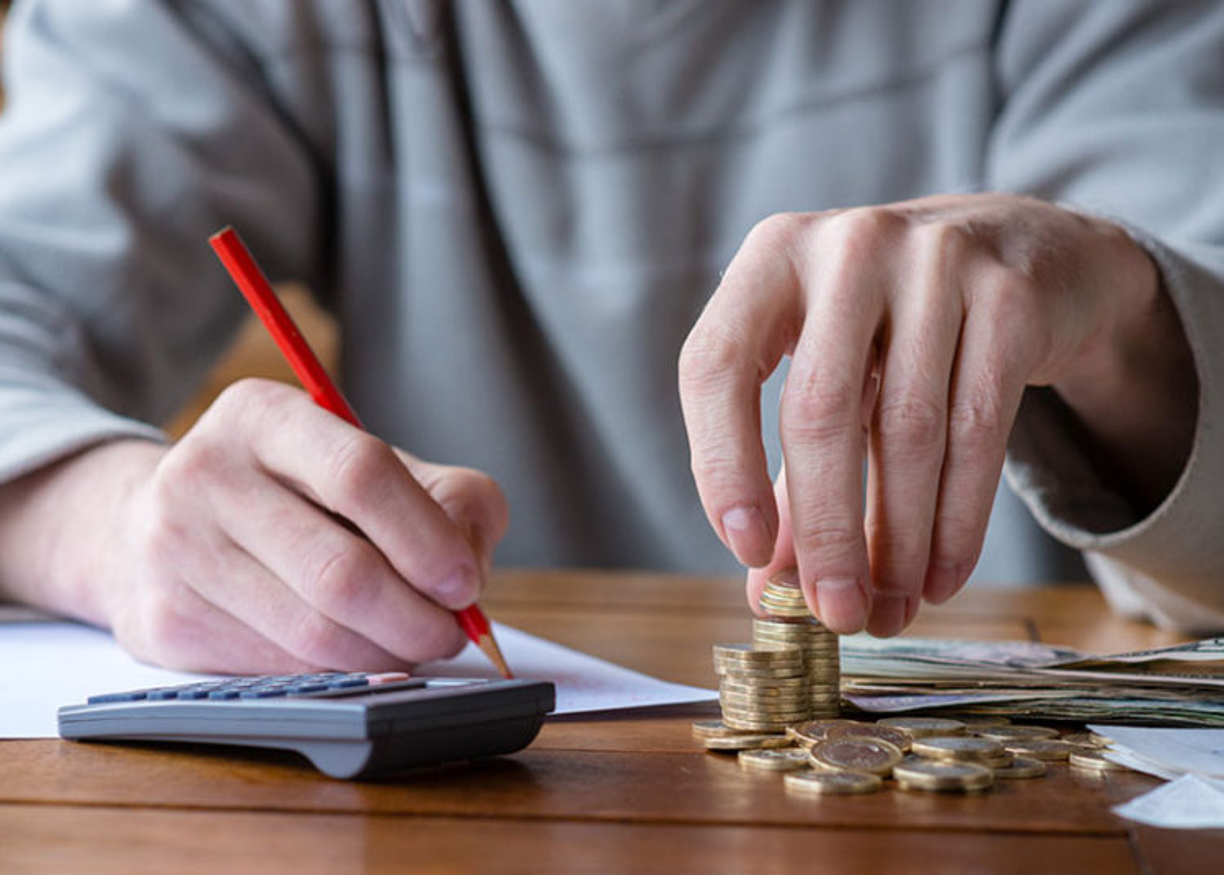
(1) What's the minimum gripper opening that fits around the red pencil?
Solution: 7 mm
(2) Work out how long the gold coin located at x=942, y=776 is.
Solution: 22 mm
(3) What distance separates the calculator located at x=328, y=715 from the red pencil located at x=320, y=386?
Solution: 164 mm
